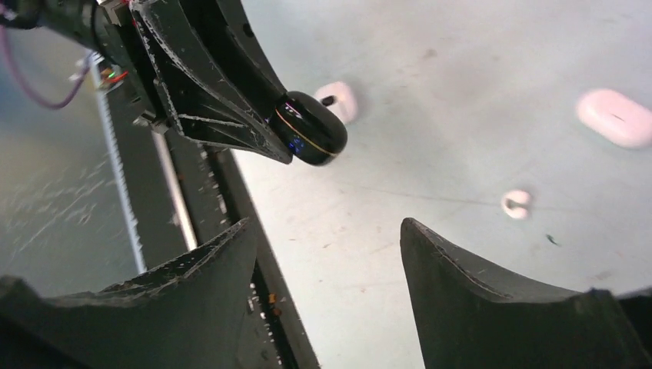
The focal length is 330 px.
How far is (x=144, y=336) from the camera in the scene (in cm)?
6.1

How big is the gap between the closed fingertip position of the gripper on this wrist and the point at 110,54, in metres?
0.179

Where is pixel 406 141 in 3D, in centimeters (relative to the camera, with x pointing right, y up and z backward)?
(8.5, 4.8, -36.4)

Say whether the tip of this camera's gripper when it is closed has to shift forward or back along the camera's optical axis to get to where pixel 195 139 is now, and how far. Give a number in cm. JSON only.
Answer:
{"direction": "forward", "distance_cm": 8.7}

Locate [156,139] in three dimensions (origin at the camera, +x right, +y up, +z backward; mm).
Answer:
(-234, 62, -448)

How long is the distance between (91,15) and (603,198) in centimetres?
42.7

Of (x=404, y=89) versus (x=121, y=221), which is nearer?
(x=404, y=89)

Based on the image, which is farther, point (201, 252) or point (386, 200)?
point (386, 200)

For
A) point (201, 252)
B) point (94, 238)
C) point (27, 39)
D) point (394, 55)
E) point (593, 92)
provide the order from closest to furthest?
point (201, 252)
point (593, 92)
point (394, 55)
point (94, 238)
point (27, 39)

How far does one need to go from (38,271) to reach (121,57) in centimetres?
39.8

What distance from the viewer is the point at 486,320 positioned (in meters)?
0.067

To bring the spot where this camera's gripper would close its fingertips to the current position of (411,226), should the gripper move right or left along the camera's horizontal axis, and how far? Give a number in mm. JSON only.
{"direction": "right", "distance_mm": 33}

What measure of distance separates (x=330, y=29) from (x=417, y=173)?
22.7 centimetres

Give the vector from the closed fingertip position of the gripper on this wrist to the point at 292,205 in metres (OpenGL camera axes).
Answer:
(-0.040, -0.006, -0.226)

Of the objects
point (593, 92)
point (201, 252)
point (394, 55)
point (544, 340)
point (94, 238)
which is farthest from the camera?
point (94, 238)

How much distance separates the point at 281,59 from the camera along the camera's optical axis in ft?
1.437

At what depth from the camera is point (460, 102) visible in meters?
0.362

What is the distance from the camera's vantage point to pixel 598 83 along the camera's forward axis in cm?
33.3

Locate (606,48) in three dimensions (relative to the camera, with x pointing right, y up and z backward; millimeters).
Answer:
(289, 142, -341)

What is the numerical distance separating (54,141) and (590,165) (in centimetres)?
69.0

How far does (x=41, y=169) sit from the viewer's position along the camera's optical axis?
0.484 m

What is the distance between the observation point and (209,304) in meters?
0.091

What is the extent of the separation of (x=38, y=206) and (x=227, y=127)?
16.69 inches

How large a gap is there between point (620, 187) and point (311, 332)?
1.062 ft

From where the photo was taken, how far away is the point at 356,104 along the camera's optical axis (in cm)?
39.2

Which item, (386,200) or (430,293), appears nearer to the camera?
(430,293)

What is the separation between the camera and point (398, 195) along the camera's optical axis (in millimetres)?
349
